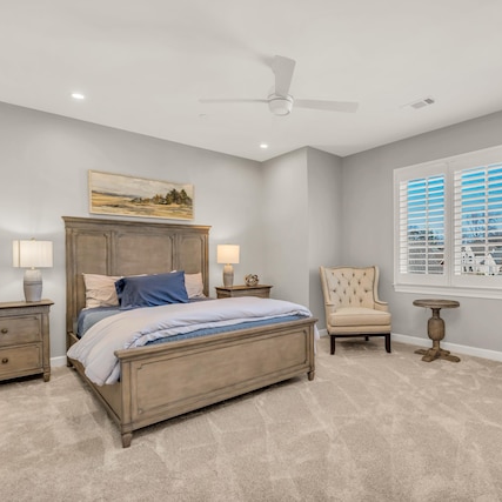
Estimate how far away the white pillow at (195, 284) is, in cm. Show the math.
Edge pixels: (194, 273), (194, 298)
True size ≈ 34.3 cm
Size in the image = 298 − 273 = 25 px
Focal length ≈ 350 px
Distance from the camera = focal length × true size / size in the image = 350 × 34.3 / 25 = 480.2 cm
